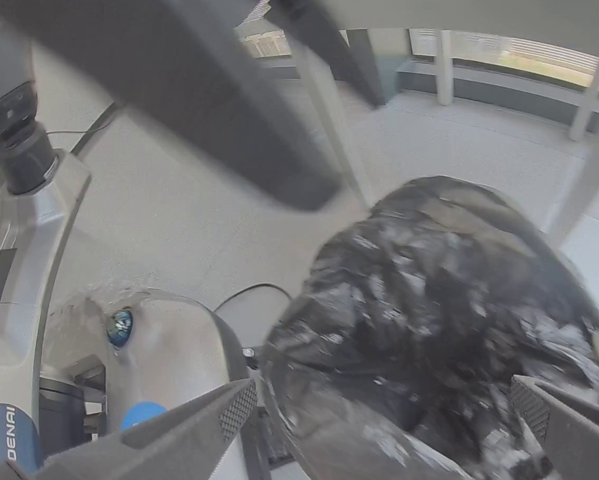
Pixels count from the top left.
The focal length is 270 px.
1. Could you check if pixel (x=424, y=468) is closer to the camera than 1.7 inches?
Nope
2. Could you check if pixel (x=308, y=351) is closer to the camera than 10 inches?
Yep
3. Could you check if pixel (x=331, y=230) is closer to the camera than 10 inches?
Nope
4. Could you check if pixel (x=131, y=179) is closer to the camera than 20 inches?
Nope
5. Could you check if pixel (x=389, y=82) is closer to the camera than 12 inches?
Nope
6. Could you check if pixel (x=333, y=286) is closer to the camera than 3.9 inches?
Nope
